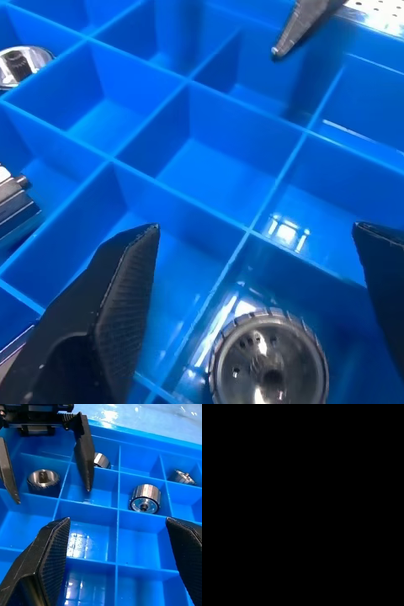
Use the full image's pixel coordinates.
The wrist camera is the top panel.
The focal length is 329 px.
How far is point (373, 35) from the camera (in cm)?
13.7
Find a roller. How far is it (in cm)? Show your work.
Location: (268, 363)
Edges: (209, 355), (324, 355)
Size in the image = 324 − 209 = 115 px
Physical size ≈ 3.5 cm
Depth = focal length × physical size / size in the image = 329 × 3.5 / 115 = 10.0 cm
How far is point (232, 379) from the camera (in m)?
0.099
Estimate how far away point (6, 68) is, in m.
0.156
